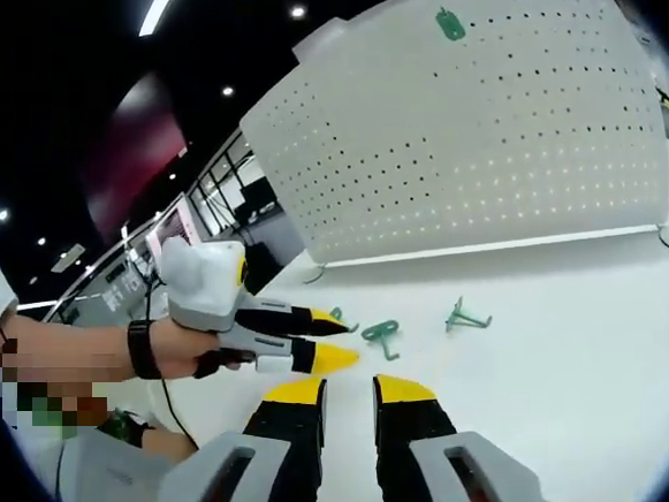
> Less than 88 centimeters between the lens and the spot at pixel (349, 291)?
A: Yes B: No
A
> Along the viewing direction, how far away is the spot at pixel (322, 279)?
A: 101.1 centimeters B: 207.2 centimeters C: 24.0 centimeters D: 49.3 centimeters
D
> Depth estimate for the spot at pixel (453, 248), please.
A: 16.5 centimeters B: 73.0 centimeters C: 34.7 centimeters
C
